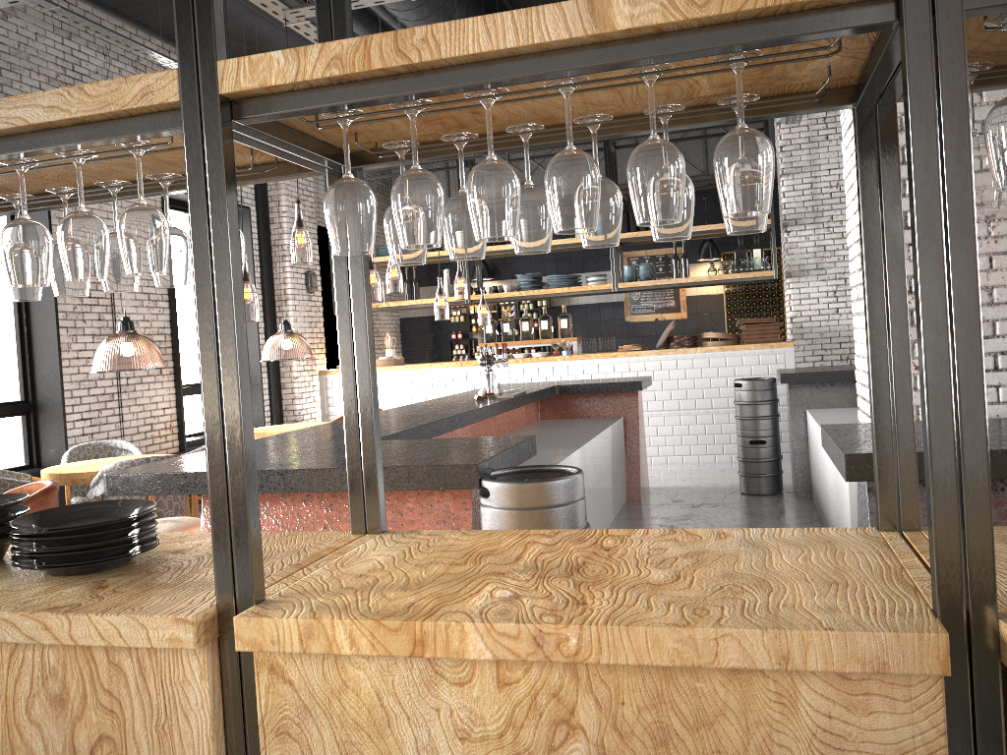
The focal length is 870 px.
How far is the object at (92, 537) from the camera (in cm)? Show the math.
Edge pixels: (17, 549), (155, 528)
Physical size ≈ 32.1 cm
Size in the image = √((155 - 17)² + (549 - 528)²) = 140 px
Distance = focal length · physical size / size in the image = 870 · 32.1 / 140 = 199.5 cm
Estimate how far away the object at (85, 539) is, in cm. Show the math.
Edge pixels: (15, 546), (156, 524)
Physical size ≈ 32.9 cm
Size in the image = √((156 - 15)² + (546 - 524)²) = 143 px
Distance = focal length · physical size / size in the image = 870 · 32.9 / 143 = 200.2 cm
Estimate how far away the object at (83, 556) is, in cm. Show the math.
Edge pixels: (11, 561), (158, 543)
Physical size ≈ 34.2 cm
Size in the image = √((158 - 11)² + (561 - 543)²) = 148 px
Distance = focal length · physical size / size in the image = 870 · 34.2 / 148 = 201.0 cm
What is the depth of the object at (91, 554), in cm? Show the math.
Edge pixels: (10, 563), (156, 546)
Physical size ≈ 34.0 cm
Size in the image = √((156 - 10)² + (563 - 546)²) = 147 px
Distance = focal length · physical size / size in the image = 870 · 34.0 / 147 = 201.2 cm
